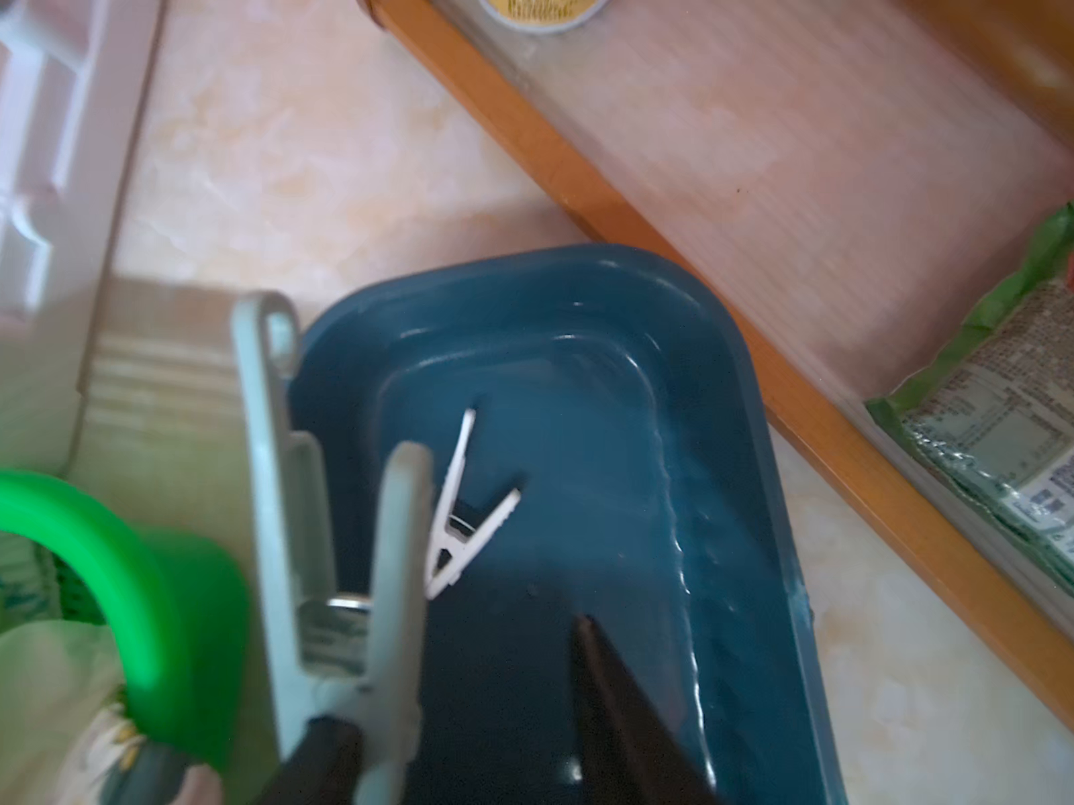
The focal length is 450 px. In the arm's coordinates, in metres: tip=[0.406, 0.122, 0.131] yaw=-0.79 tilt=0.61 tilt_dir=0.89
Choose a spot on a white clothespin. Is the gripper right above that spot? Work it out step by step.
White clothespin: pixel (451, 541)
Where the gripper would land: (500, 544)
Offset right in the image ≈ -0.022 m
Offset up in the image ≈ 0.002 m
Image right, in the arm's axes = (cos(yaw), sin(yaw)) = (cos(-0.79), sin(-0.79)) = (0.704, -0.710)
Image up, in the arm's axes = (-sin(yaw), cos(yaw)) = (0.710, 0.704)
Move = offset right × image right + offset up × image up = -0.022 × (0.704, -0.710) + 0.002 × (0.710, 0.704) = (-0.014, 0.017) m
Goal = tip + move = (0.406, 0.122) + (-0.014, 0.017) = (0.392, 0.139) m
Distance to move = √((-0.014)² + 0.017²) = 0.022 m
Lined up (within 0.02 m)? 0.022 ≥ 0.02, so no
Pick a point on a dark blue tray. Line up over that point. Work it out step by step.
Dark blue tray: pixel (594, 353)
Where the gripper would land: (500, 544)
Offset right in the image ≈ 0.044 m
Offset up in the image ≈ 0.083 m
Image right, in the arm's axes = (cos(yaw), sin(yaw)) = (cos(-0.79), sin(-0.79)) = (0.704, -0.710)
Image up, in the arm's axes = (-sin(yaw), cos(yaw)) = (0.710, 0.704)
Move = offset right × image right + offset up × image up = 0.044 × (0.704, -0.710) + 0.083 × (0.710, 0.704) = (0.090, 0.027) m
Goal = tip + move = (0.406, 0.122) + (0.090, 0.027) = (0.496, 0.149) m
Distance to move = √(0.090² + 0.027²) = 0.094 m
Lined up before the move (within 0.02 m)? 0.094 ≥ 0.02, so no
